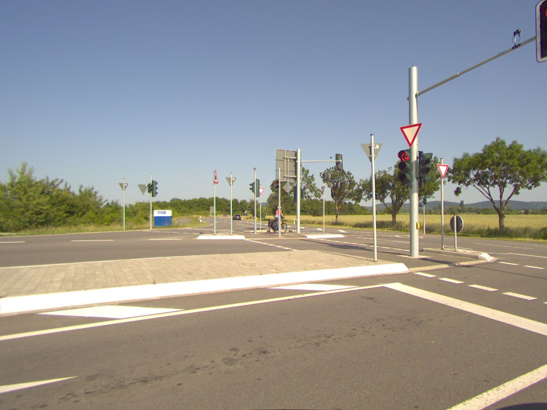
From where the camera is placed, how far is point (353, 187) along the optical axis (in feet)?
168

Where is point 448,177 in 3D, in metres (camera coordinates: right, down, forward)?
(18.96, -2.90, 35.53)

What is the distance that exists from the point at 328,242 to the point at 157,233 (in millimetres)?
8818

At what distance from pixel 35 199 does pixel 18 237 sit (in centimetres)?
1701

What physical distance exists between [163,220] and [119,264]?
23148mm

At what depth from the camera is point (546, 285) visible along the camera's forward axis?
6.43 metres

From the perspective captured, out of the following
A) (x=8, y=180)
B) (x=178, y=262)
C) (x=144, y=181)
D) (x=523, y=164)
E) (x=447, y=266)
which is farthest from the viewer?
(x=523, y=164)

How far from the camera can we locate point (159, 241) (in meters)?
13.8

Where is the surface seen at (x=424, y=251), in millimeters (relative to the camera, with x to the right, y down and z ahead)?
(5267, 1561, 11489)

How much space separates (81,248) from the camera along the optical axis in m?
11.2

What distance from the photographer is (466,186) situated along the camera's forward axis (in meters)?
36.3

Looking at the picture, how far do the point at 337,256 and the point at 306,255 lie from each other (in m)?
0.86

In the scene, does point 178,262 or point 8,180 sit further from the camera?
point 8,180

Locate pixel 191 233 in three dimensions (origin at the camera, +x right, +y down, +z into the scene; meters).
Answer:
(-4.49, 1.49, 18.80)

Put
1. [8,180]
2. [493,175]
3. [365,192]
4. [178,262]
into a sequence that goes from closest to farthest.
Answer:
[178,262] < [8,180] < [493,175] < [365,192]

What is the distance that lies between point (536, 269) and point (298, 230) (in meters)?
16.2

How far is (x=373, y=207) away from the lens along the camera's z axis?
29.1ft

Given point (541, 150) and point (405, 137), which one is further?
point (541, 150)

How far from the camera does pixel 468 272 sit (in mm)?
7691

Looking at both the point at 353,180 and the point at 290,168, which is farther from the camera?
the point at 353,180

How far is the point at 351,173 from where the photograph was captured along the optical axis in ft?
188

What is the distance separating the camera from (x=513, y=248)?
44.1 feet

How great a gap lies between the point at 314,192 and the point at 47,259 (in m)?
63.9
